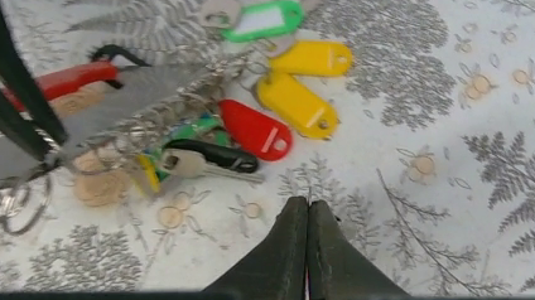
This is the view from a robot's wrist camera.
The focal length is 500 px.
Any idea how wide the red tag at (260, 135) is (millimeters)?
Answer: 20 mm, roughly.
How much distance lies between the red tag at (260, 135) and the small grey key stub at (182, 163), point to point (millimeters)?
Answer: Best guess: 44 mm.
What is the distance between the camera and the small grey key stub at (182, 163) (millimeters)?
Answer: Around 230 mm.
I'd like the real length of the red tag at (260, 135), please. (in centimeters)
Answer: close to 3.9 cm
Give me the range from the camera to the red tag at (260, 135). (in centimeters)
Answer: It's roughly 25.4 cm from the lens.
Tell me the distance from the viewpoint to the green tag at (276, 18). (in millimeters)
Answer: The green tag at (276, 18) sits about 287 mm away.
